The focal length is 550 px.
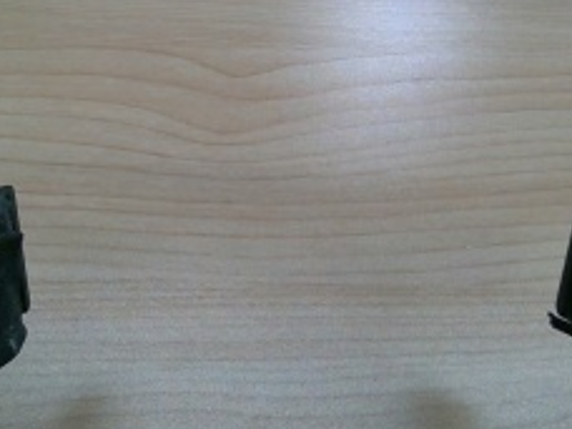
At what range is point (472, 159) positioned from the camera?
0.159 m

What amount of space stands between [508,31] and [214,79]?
4.23 inches

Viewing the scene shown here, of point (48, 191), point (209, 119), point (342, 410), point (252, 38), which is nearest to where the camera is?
point (342, 410)

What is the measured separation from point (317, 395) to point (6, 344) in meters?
0.062

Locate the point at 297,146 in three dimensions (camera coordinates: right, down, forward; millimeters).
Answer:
(3, -19, 155)

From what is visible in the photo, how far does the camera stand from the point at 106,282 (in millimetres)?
124

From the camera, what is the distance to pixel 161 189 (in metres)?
0.141

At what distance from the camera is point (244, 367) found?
115 mm

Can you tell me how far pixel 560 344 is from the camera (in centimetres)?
12.7

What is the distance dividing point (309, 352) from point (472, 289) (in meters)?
0.043

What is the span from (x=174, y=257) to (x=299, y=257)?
3.0cm

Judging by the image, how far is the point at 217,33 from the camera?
0.598 ft

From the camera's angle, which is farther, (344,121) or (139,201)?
(344,121)

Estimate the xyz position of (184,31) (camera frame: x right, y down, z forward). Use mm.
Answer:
(-35, -62, 181)

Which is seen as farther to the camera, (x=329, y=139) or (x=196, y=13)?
(x=196, y=13)

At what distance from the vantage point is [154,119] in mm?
156

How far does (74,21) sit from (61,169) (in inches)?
2.67

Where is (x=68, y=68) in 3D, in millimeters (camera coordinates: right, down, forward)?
(-69, -46, 165)

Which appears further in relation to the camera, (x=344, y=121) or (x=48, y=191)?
(x=344, y=121)

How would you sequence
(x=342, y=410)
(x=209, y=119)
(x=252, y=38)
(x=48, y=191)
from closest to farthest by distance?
(x=342, y=410), (x=48, y=191), (x=209, y=119), (x=252, y=38)

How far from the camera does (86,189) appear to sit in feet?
0.454

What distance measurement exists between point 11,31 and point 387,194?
13.4cm

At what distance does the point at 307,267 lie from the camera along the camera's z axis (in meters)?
0.132
